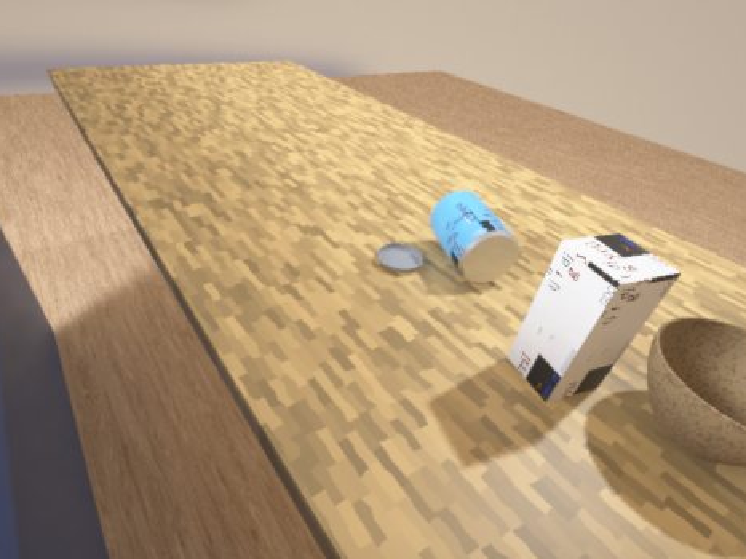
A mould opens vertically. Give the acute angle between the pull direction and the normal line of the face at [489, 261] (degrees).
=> 90
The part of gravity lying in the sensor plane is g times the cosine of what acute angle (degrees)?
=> 36
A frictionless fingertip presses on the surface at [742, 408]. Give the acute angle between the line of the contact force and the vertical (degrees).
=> 56
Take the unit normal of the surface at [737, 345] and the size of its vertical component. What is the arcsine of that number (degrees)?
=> 16
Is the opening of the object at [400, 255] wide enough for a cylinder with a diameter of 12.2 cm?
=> no
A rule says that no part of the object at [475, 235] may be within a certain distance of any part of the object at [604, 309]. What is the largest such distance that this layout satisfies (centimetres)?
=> 10.7
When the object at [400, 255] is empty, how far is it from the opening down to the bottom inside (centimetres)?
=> 0.7
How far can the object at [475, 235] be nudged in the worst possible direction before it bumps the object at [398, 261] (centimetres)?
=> 2.8
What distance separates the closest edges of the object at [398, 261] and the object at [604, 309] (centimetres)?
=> 15.4
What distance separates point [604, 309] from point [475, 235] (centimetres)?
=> 19.0
